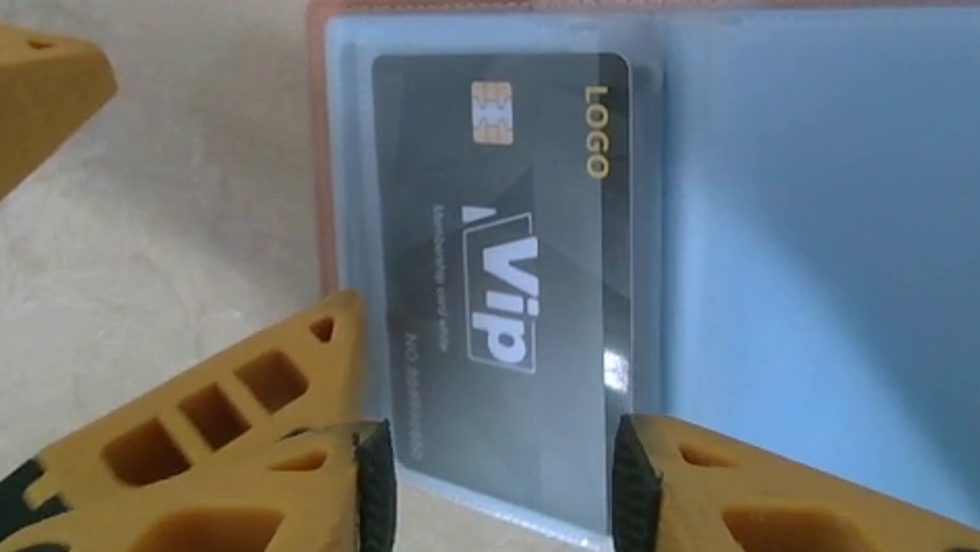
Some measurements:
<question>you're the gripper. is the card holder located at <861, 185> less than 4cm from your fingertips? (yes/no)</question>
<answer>no</answer>
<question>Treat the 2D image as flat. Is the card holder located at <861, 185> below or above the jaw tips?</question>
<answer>above</answer>
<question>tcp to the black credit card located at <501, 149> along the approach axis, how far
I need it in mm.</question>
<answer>61mm</answer>
